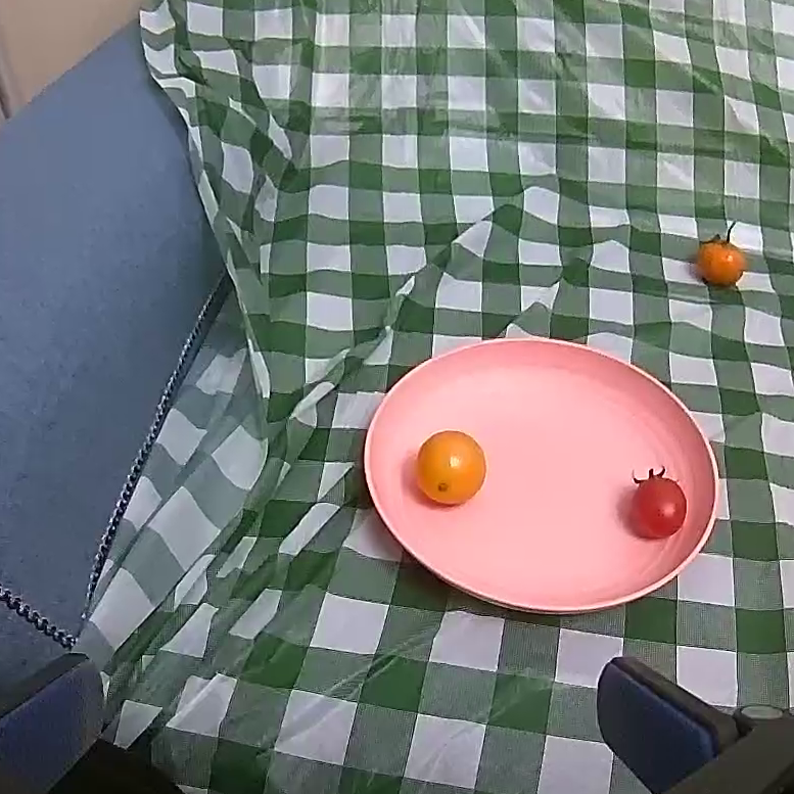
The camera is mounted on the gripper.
**If the column index for the orange fruit at (451, 466) were accidentally copied from the red tomato at (657, 507), would it be too small or too large, with columns numbered left to right?**
too large

**Sliding the orange fruit at (451, 466) toward the red tomato at (657, 507)? Push it left or right, as the camera sees it?**
right

